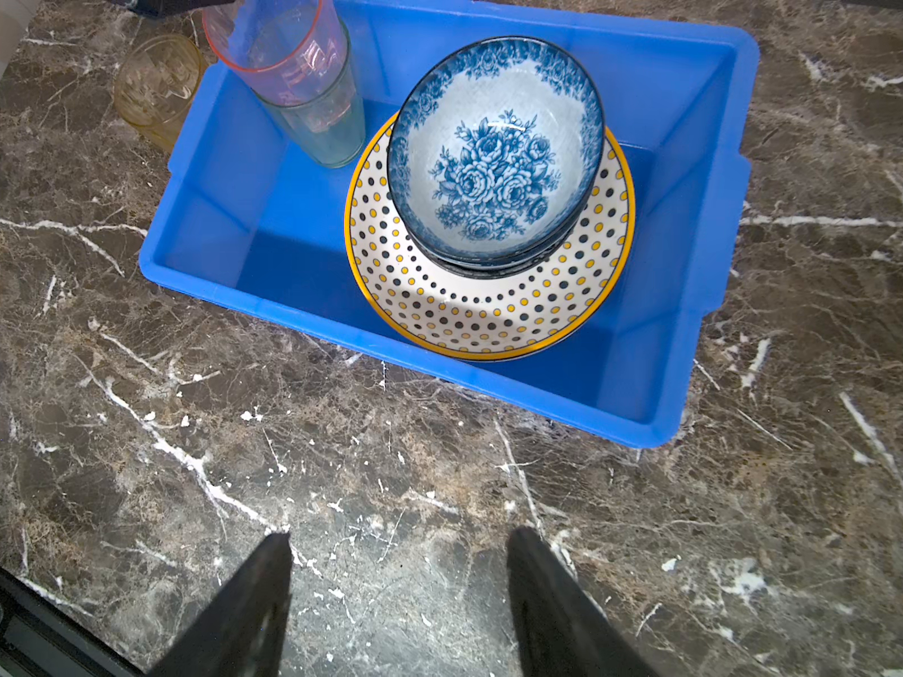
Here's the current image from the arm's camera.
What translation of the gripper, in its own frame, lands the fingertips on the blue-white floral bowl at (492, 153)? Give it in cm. 6.5 right / 7.5 up / 21.7 forward
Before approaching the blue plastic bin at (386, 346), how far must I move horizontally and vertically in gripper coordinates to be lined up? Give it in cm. 0.6 left / 2.3 down
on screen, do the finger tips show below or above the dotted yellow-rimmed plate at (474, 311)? below
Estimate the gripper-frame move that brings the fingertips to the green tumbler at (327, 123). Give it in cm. 5.4 left / 9.3 up / 28.0 forward
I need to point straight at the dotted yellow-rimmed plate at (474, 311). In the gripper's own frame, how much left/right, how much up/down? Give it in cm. 5.9 right / 2.7 down
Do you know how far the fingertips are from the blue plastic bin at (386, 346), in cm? 14.5
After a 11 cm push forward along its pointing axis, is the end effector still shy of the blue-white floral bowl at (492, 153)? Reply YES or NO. YES
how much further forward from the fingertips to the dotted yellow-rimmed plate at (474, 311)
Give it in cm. 20.4
